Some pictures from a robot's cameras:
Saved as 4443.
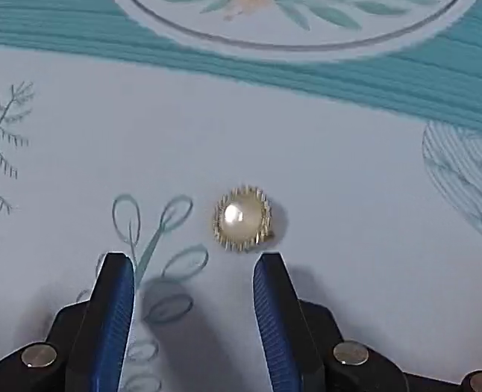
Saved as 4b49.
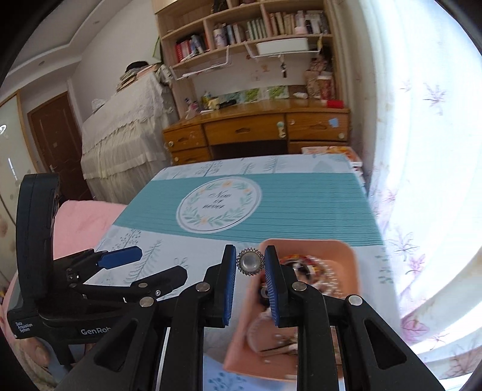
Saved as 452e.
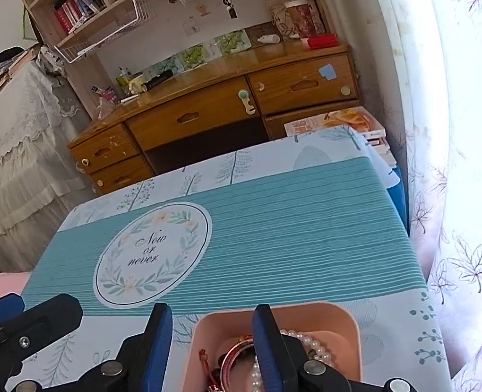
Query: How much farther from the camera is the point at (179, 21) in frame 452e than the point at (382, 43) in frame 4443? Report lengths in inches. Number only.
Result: 42.6
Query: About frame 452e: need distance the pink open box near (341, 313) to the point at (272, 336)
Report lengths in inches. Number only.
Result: 4.8
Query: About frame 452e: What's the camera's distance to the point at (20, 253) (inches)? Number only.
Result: 57.8
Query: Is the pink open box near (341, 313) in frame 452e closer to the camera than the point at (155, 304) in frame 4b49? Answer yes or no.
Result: No
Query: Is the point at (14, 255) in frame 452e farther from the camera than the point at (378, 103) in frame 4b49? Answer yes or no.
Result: Yes
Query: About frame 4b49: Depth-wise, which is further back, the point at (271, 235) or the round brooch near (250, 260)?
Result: point at (271, 235)
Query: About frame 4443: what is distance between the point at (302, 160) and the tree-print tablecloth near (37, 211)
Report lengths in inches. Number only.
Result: 3.6
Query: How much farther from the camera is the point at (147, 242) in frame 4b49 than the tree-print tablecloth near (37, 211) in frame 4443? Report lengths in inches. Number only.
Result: 8.0
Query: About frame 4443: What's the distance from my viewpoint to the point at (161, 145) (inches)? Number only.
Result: 6.1
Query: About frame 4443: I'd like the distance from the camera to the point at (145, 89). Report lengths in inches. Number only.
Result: 6.5
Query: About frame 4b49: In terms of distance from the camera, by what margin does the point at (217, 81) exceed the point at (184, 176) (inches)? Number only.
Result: 27.8
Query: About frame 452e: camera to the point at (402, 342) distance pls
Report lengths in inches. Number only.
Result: 7.3
